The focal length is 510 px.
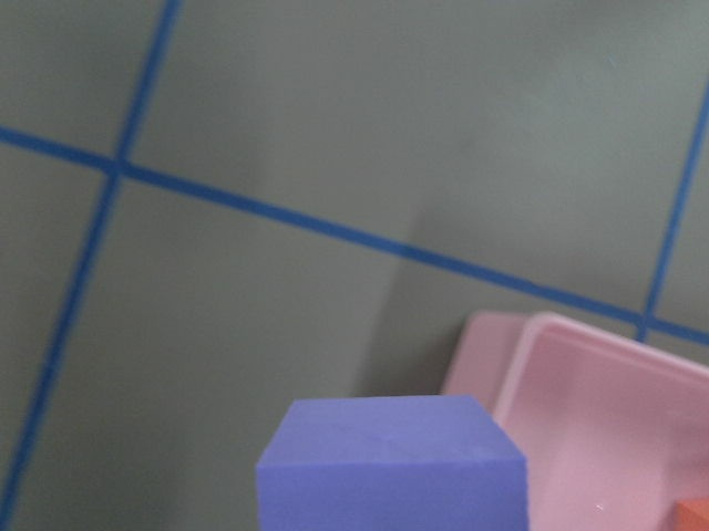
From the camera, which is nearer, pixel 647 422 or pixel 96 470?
pixel 96 470

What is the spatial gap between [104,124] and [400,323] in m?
0.24

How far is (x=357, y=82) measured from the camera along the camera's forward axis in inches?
13.97

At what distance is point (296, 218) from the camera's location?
1.155 ft

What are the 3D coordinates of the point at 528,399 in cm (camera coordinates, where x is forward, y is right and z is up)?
(38.0, 12.9, -9.8)

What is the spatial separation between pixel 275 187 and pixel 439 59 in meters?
0.15

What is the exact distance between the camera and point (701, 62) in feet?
1.28

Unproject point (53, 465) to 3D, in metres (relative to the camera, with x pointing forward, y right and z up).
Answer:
(0.339, -0.199, -0.131)

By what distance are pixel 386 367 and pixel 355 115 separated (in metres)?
0.18

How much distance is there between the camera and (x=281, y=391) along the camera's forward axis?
0.36m

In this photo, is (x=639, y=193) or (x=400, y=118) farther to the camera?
(x=639, y=193)

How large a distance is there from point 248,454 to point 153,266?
0.14 metres

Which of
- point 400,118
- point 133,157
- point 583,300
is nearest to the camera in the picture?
point 133,157

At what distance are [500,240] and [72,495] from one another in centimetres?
34.2

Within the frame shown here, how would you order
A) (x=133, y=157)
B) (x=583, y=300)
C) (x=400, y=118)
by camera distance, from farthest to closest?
(x=583, y=300) → (x=400, y=118) → (x=133, y=157)

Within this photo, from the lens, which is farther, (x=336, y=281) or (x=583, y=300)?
(x=583, y=300)

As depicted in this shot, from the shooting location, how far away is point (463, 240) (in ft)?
1.22

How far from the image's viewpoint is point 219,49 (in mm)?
342

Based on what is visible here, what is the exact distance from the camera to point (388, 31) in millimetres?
356

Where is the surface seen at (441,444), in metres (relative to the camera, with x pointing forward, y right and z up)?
(0.124, 0.021, -0.043)

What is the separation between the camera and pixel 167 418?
1.137ft

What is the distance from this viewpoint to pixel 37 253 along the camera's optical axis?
1.084ft

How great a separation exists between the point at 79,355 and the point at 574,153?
1.225 feet
